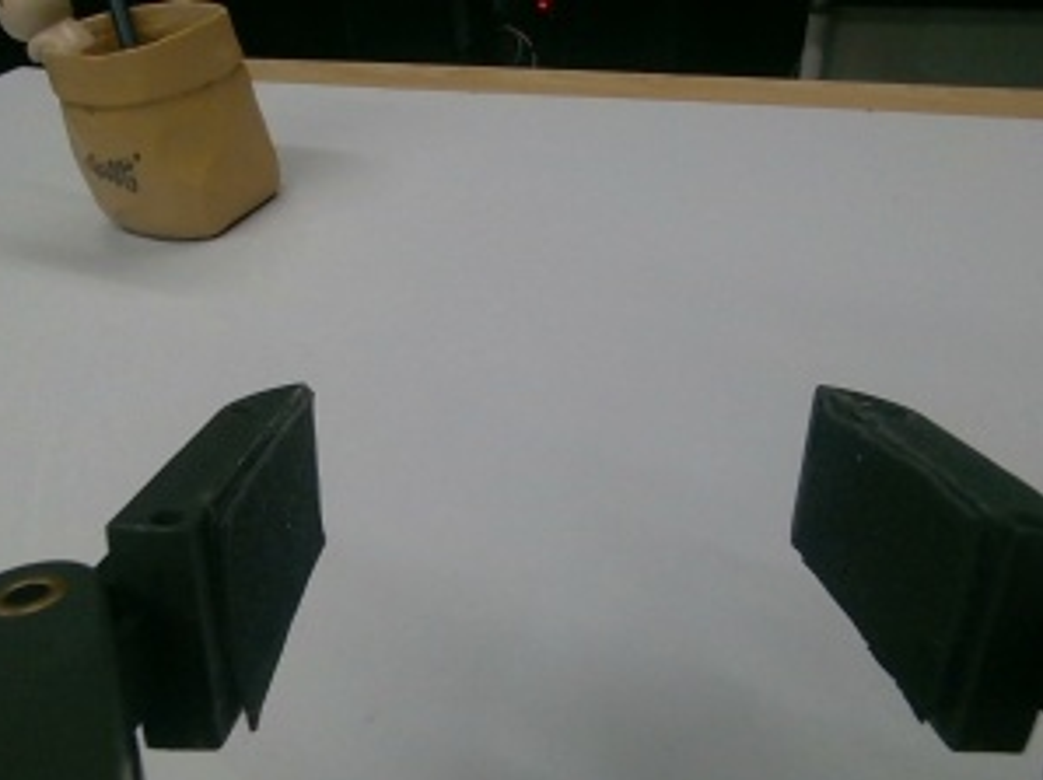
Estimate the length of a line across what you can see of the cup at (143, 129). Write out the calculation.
True size ≈ 7.4 cm
Edges: (76, 151), (252, 94)
Apparent size = sqrt((252 - 76)^2 + (151 - 94)^2) = 185 px
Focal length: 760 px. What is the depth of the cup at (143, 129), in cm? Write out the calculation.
Distance = focal length * true size / apparent size = 760 * 7.4 / 185 = 30.4 cm
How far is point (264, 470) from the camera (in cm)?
8.2
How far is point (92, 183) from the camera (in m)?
0.320
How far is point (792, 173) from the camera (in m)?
0.299
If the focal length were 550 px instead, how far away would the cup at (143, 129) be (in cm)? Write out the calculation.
Distance = focal length * true size / apparent size = 550 * 7.4 / 185 = 22.0 cm
